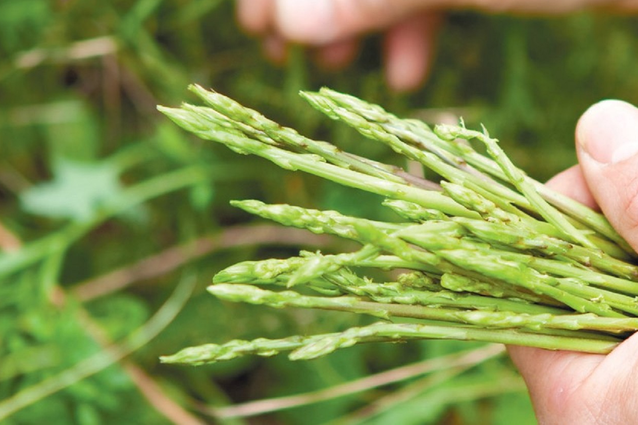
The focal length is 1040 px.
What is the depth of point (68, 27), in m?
0.449
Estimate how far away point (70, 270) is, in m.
0.458
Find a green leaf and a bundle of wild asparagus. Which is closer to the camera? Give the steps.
Green leaf: pixel (74, 191), depth ≈ 41.7 cm
Bundle of wild asparagus: pixel (437, 250), depth ≈ 26.4 cm
Compare the depths: 26.4 < 41.7
Closer: bundle of wild asparagus
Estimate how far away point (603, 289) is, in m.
0.295
